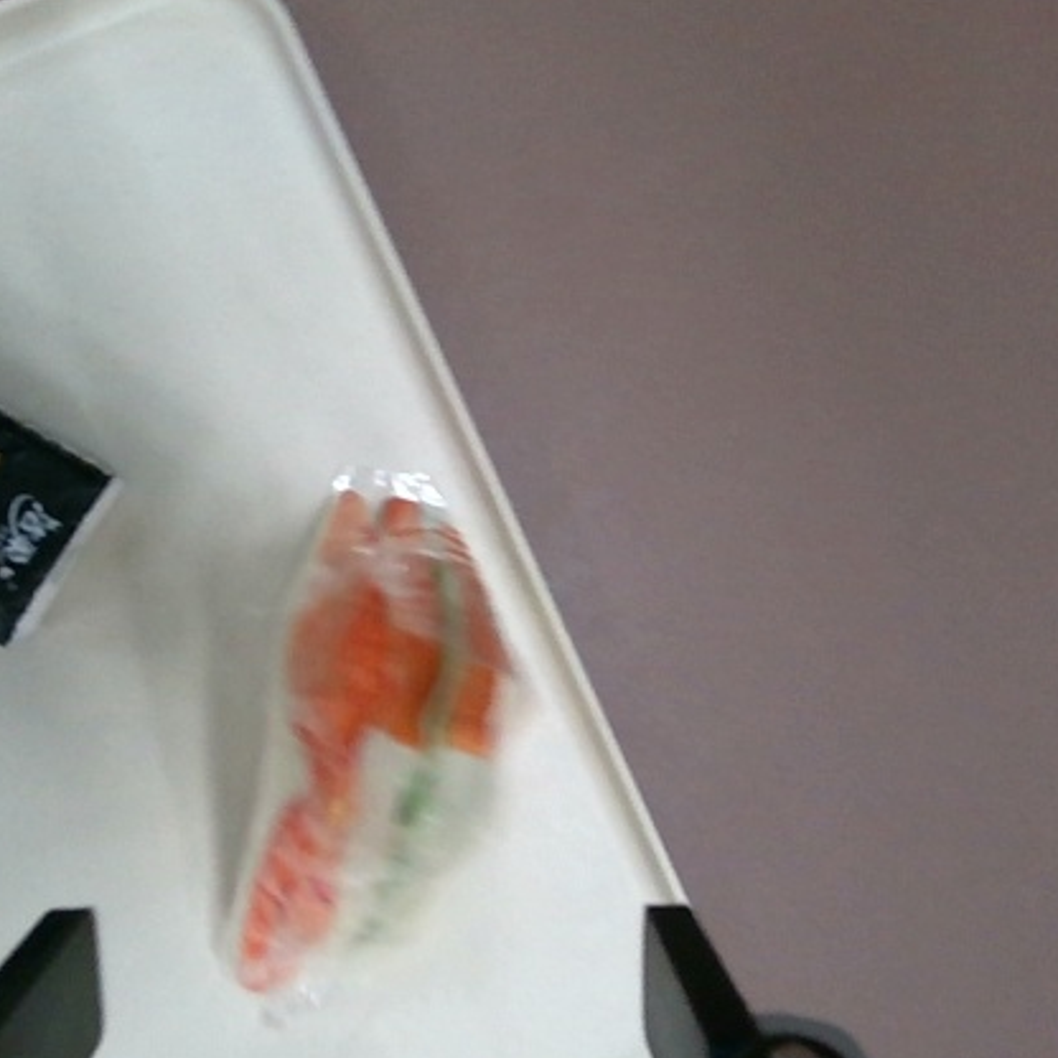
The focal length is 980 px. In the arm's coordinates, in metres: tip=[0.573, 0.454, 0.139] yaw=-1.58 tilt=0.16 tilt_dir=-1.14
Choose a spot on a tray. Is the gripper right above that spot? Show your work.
Tray: at (123, 306)
Going straight down, the gripper lands at: (360, 816)
Error right in the image ≈ -0.060 m
Error up in the image ≈ 0.127 m
Image right, in the arm's axes = (cos(yaw), sin(yaw)) = (cos(-1.58), sin(-1.58)) = (-0.009, -1.000)
Image up, in the arm's axes = (-sin(yaw), cos(yaw)) = (1.000, -0.009)
Move = error right × image right + error up × image up = -0.060 × (-0.009, -1.000) + 0.127 × (1.000, -0.009) = (0.128, 0.059) m
Target = tip + move = (0.573, 0.454) + (0.128, 0.059) = (0.701, 0.513) m
Distance to move = √(0.128² + 0.059²) = 0.141 m
Lined up (within 0.02 m)? 0.141 ≥ 0.02, so no
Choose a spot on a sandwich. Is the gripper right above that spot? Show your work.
Sandwich: at (377, 733)
Going straight down, the gripper lands at: (360, 816)
Error right in the image ≈ 0.004 m
Error up in the image ≈ 0.020 m
Image right, in the arm's axes = (cos(yaw), sin(yaw)) = (cos(-1.58), sin(-1.58)) = (-0.009, -1.000)
Image up, in the arm's axes = (-sin(yaw), cos(yaw)) = (1.000, -0.009)
Move = error right × image right + error up × image up = 0.004 × (-0.009, -1.000) + 0.020 × (1.000, -0.009) = (0.020, -0.004) m
Target = tip + move = (0.573, 0.454) + (0.020, -0.004) = (0.593, 0.450) m
Distance to move = √(0.020² + (-0.004)²) = 0.02040 m
Lined up (within 0.02 m)? 0.02040 ≥ 0.02, so no
